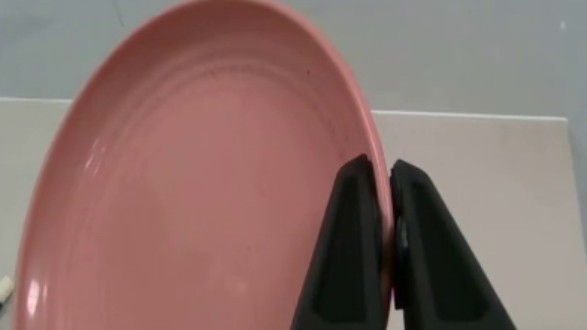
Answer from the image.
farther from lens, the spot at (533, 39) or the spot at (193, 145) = the spot at (533, 39)
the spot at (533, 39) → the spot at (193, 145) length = 49.3 centimetres
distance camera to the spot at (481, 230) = 41.6 centimetres
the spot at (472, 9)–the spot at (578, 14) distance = 11.4 centimetres
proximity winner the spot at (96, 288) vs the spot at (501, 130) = the spot at (96, 288)
